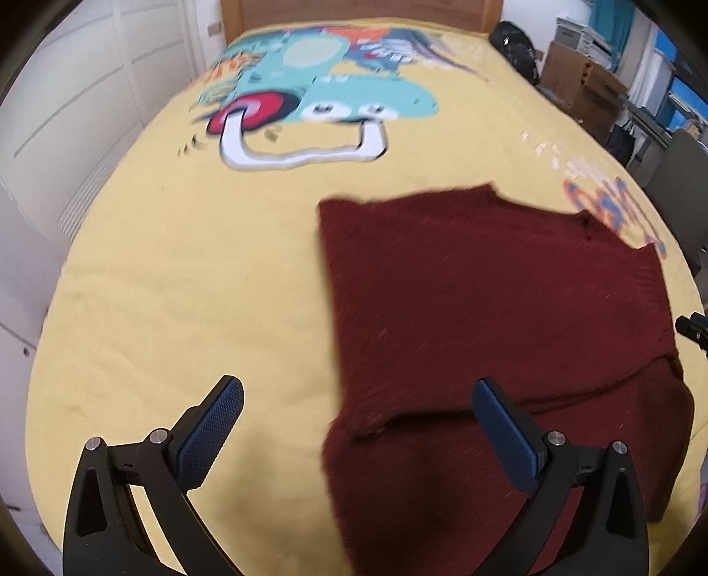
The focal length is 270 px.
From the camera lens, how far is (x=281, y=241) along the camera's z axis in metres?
0.238

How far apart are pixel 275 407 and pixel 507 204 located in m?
0.290

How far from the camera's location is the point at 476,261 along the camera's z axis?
0.215 metres

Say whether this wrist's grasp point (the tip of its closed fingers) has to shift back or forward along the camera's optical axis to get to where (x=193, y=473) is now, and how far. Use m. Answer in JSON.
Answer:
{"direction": "back", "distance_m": 0.071}

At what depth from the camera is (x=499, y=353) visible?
0.588 ft

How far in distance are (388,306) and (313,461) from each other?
0.121m

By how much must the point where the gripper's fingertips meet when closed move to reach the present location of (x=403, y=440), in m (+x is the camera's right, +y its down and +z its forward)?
(0.030, 0.054, 0.024)

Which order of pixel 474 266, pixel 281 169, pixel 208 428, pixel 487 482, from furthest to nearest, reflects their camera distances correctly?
1. pixel 281 169
2. pixel 474 266
3. pixel 487 482
4. pixel 208 428

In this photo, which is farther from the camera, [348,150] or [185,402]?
[348,150]

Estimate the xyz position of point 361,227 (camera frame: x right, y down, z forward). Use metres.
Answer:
(0.004, -0.058, 0.218)

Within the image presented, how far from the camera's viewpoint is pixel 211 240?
0.789 ft

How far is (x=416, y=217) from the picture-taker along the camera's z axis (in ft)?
0.753

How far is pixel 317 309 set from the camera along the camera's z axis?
0.209m

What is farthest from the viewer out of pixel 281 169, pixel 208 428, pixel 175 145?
pixel 175 145

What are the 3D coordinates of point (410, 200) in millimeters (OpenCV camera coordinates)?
(51, -91, 237)

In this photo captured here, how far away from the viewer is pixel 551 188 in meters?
0.298

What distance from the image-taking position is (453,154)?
31.4 centimetres

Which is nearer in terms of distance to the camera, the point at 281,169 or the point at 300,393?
the point at 300,393

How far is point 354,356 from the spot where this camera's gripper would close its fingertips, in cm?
4.4

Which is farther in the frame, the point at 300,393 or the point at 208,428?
the point at 300,393

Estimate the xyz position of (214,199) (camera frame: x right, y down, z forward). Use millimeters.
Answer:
(-164, -115, 270)

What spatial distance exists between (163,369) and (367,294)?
0.593 feet

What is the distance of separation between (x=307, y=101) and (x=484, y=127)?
1.061ft

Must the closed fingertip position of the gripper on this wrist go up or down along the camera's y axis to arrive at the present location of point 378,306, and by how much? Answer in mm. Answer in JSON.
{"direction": "up", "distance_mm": 30}

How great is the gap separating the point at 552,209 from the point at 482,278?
19.0 cm

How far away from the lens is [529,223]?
242mm

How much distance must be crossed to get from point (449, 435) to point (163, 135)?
0.681 metres
